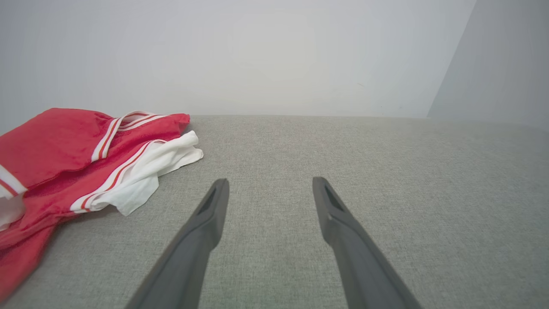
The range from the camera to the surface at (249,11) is 510 millimeters.
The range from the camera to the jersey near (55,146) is 226 millimeters.
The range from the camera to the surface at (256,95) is 624 millimeters.
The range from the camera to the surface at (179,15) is 502 millimeters.
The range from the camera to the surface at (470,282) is 172 millimeters.
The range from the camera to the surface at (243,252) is 188 millimeters.
